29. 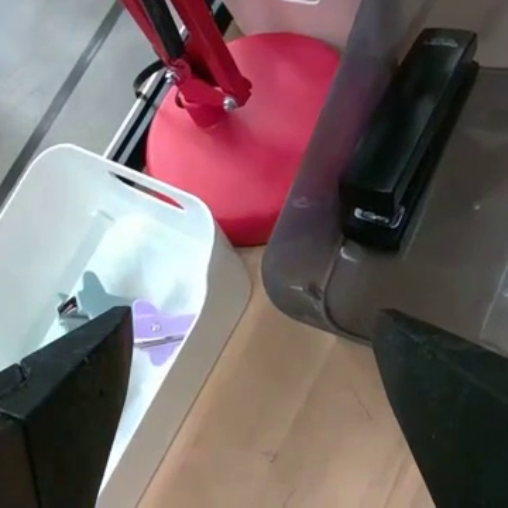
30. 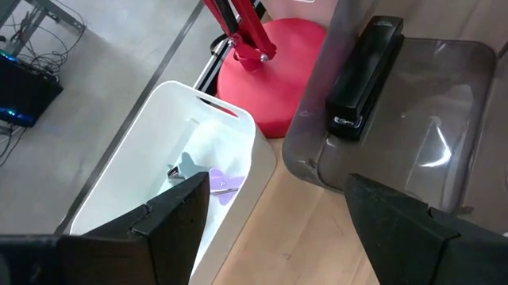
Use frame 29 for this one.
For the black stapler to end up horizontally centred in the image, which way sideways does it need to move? left
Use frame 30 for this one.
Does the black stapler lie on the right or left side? right
